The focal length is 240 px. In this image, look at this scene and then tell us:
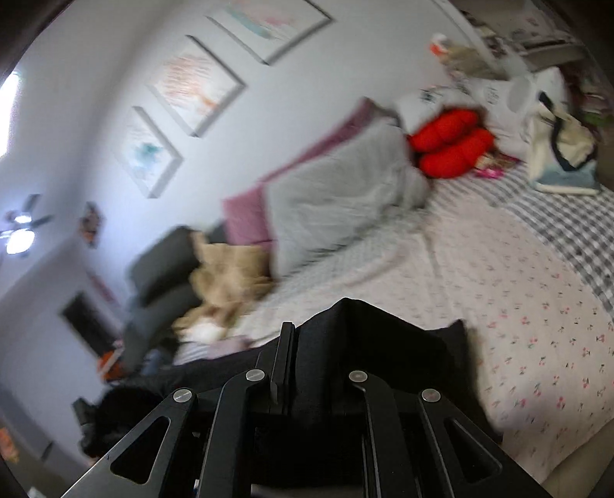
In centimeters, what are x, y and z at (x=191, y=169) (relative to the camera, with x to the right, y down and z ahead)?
(-81.7, -58.1, 149.6)

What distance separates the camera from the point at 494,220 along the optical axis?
1.469 feet

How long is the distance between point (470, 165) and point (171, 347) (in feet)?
6.392

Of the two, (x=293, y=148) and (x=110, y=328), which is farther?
(x=110, y=328)

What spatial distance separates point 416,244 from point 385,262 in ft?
0.353

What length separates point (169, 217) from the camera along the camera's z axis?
1708mm

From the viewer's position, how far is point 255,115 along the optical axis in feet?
4.141

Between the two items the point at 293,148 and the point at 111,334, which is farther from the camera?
the point at 111,334

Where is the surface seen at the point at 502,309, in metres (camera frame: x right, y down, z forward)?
(0.315, 0.091, 0.280)

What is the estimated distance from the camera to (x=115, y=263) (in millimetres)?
2188

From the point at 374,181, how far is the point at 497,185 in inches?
21.31

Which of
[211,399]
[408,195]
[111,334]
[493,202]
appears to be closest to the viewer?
[211,399]

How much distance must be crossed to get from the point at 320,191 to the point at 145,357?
1.506 m

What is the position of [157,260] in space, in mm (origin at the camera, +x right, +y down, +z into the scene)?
(-1044, 67, 1440)

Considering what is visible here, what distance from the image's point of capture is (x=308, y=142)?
1.272 meters

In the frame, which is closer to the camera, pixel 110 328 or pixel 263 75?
pixel 263 75

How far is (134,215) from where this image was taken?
1801mm

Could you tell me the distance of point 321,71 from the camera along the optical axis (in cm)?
107.4

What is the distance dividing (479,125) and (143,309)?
2122mm

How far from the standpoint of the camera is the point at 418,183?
0.842 metres

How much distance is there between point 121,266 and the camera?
217.5 centimetres

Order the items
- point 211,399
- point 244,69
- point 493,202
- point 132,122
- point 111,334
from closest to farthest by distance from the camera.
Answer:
point 211,399
point 493,202
point 244,69
point 132,122
point 111,334

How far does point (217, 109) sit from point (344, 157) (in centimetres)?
92.0
